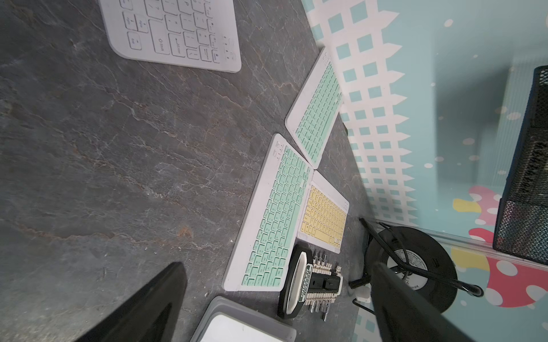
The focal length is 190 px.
1. How far do I shift left or right to line up with the white keypad? [cm]
left by 11.0
2. tcp to the white keypad along the approach axis, how far
[cm]
19.1
